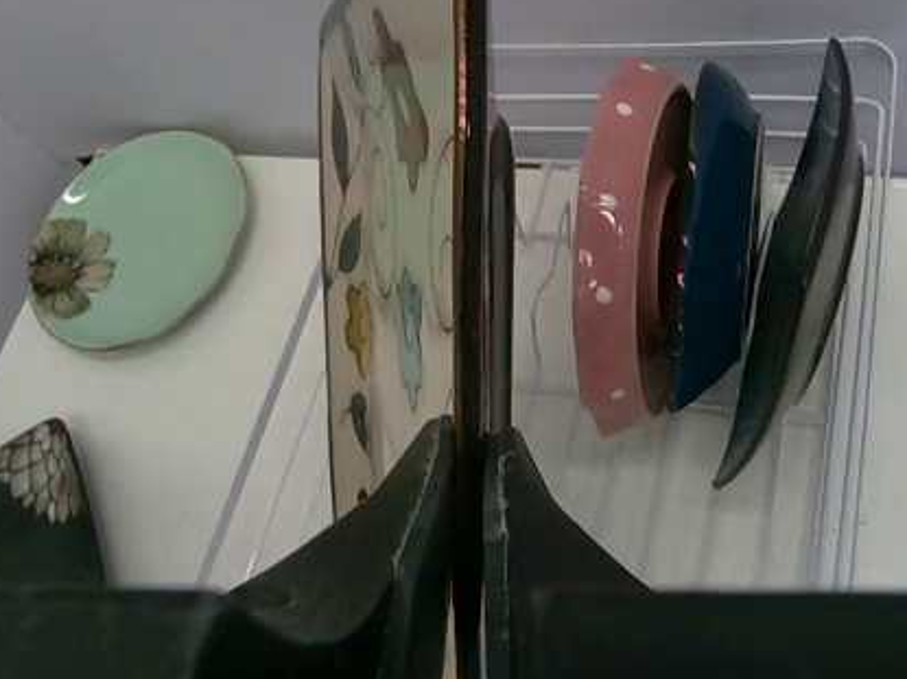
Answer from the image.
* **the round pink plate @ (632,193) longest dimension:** 17.9 cm.
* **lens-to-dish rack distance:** 50.1 cm.
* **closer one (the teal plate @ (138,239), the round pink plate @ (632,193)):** The round pink plate.
